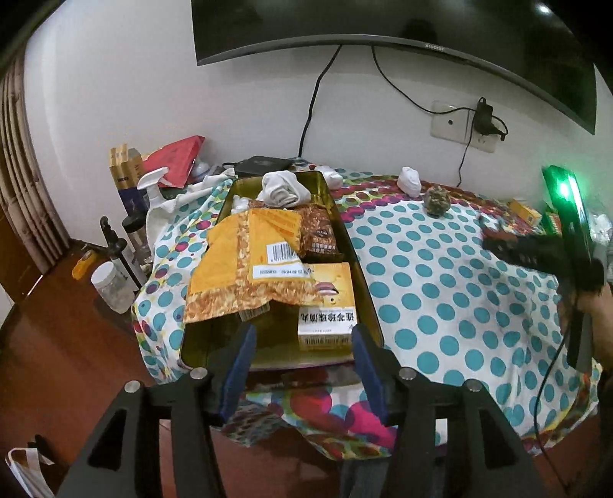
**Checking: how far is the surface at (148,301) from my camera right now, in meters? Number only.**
0.260

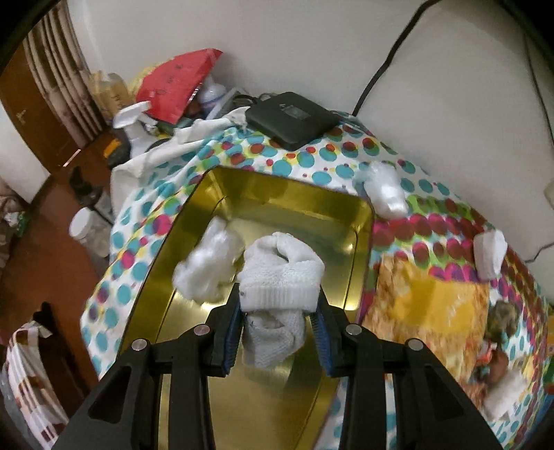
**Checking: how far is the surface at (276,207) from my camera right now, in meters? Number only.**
0.220

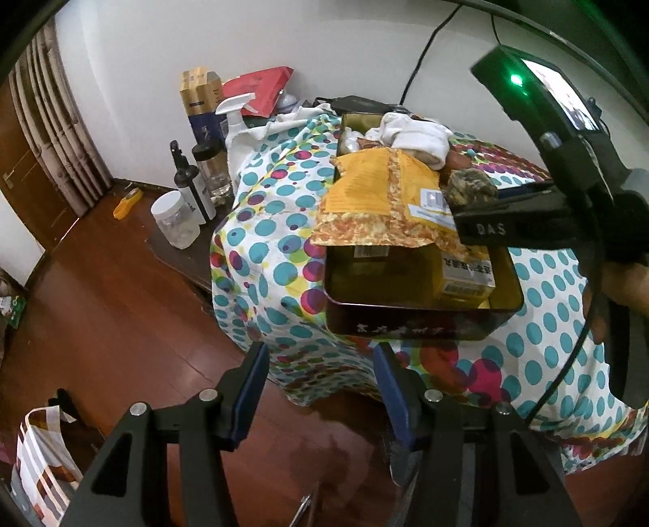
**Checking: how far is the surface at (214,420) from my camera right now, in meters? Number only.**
0.067

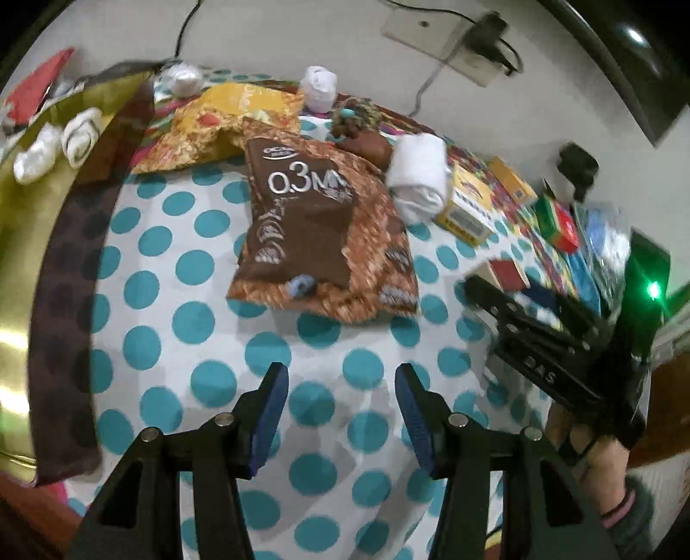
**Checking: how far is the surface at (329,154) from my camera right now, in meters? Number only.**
0.162

